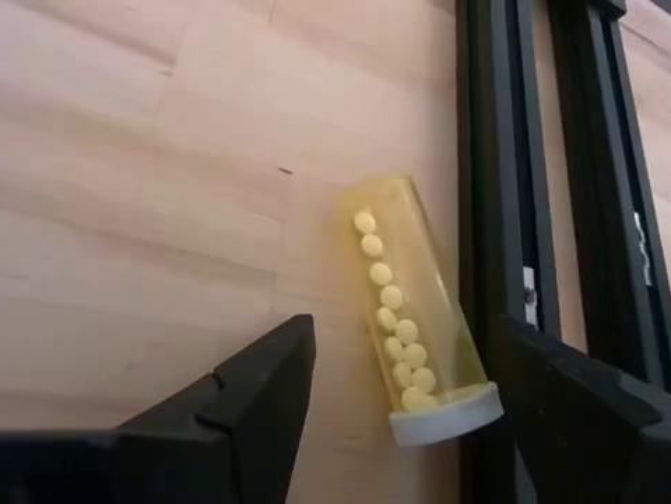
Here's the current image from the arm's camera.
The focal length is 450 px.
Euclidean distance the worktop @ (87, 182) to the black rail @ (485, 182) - 10 cm.
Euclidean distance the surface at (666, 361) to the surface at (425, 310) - 9 cm.
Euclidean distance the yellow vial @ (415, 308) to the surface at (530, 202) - 5 cm.
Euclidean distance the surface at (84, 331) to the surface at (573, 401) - 9 cm.
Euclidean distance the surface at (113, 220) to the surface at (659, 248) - 17 cm.
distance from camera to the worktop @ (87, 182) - 10 cm.
